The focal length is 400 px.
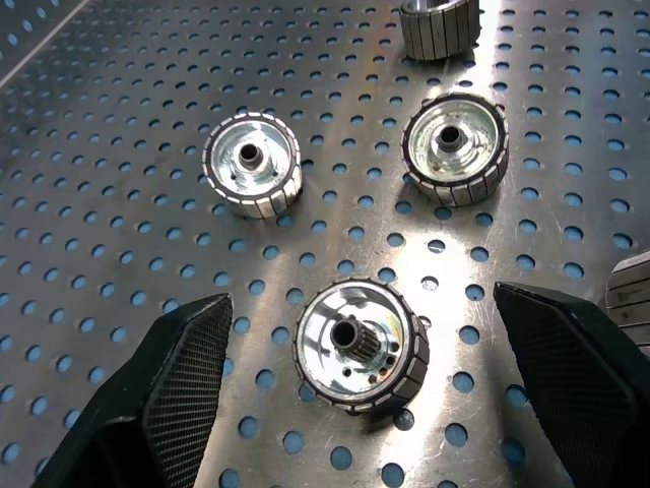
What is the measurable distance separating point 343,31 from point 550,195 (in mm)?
149

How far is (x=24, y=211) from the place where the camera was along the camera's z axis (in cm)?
20.7

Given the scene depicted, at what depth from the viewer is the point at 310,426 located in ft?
0.424

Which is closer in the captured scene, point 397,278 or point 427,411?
point 427,411

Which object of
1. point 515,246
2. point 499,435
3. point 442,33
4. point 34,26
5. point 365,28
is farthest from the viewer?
point 34,26

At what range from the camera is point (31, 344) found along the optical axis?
0.545 feet

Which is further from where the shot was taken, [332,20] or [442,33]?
[332,20]

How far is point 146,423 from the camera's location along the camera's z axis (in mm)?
61

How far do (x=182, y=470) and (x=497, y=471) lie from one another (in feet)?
0.295

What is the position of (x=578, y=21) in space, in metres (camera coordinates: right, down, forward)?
(0.127, -0.113, 0.198)

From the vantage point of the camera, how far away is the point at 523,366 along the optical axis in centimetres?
9.3

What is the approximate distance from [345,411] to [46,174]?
0.678ft

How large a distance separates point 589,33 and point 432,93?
83mm

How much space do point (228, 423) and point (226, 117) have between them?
153mm

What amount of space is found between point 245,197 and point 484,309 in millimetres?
102

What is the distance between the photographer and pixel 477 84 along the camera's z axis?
0.621 feet

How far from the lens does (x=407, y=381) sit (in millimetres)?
119

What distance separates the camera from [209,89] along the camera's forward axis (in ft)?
0.750

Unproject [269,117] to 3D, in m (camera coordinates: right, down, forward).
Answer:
(-0.024, -0.056, 0.171)

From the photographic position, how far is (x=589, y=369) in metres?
0.067

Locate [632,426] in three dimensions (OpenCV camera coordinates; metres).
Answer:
(0.046, 0.027, 0.059)

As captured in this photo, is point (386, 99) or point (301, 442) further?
point (386, 99)

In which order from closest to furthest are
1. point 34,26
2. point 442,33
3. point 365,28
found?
point 442,33
point 365,28
point 34,26
